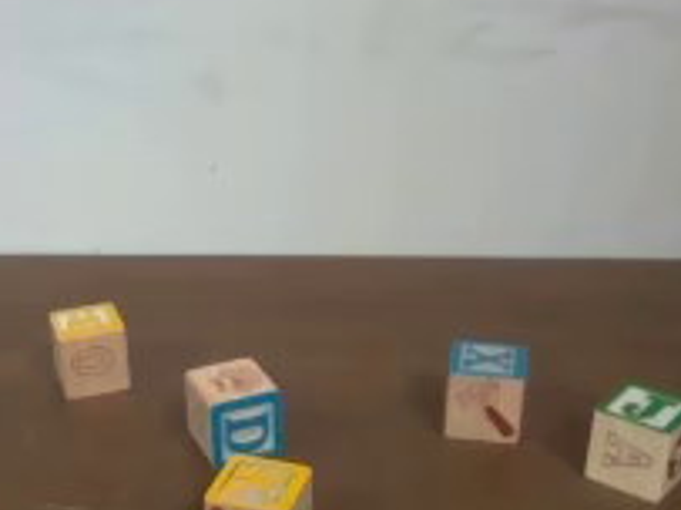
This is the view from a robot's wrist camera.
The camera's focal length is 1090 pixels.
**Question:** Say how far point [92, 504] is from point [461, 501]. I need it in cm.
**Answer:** approximately 14.3 centimeters

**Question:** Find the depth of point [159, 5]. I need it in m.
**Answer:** approximately 0.588 meters

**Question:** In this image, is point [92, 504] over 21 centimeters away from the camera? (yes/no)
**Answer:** yes

